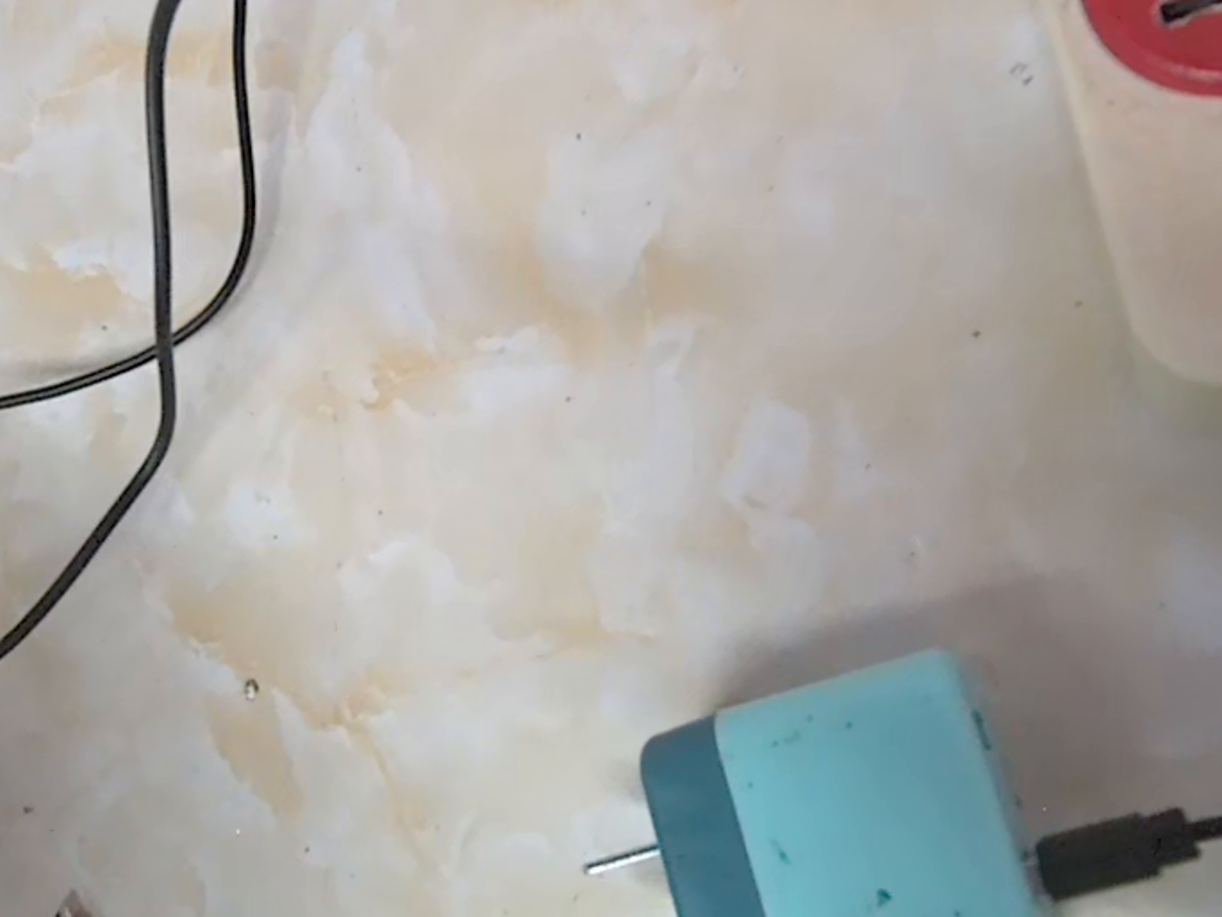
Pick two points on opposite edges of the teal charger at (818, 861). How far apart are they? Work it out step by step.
Actual size ≈ 4.6 cm
Edge pixels: (673, 901), (1016, 809)
Size in pixels = √((1016 - 673)² + (901 - 809)²) = 355 px
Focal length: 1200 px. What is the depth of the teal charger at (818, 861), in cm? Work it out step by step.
Distance = focal length · actual size / size in pixels = 1200 · 4.6 / 355 = 15.5 cm
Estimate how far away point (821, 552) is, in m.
0.19
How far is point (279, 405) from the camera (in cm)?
24.0
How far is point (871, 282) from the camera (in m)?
0.19
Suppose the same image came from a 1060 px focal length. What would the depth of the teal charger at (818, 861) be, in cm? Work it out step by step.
Distance = focal length · actual size / size in pixels = 1060 · 4.6 / 355 = 13.7 cm
